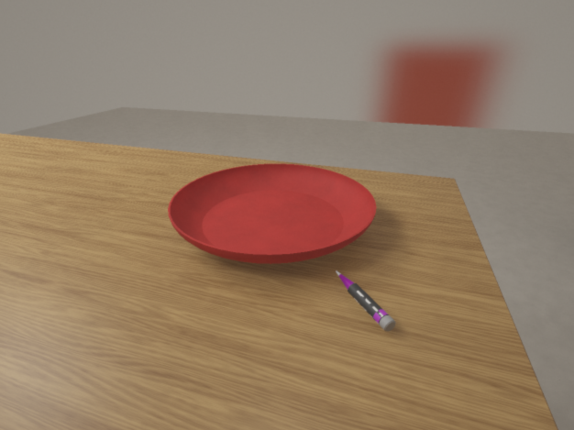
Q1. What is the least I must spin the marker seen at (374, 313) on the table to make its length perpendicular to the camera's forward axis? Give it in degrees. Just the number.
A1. 64

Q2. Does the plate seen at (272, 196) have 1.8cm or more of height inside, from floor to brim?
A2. yes

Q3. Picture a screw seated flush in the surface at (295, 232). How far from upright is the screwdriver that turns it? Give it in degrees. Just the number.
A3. 0

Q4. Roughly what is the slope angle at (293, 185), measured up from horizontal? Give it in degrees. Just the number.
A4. 29

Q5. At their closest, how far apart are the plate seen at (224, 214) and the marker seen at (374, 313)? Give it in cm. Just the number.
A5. 2.0

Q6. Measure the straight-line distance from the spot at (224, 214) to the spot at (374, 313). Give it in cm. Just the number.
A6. 26.6

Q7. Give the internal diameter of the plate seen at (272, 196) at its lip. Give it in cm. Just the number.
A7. 27.5

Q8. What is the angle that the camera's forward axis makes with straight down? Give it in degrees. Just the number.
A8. 62

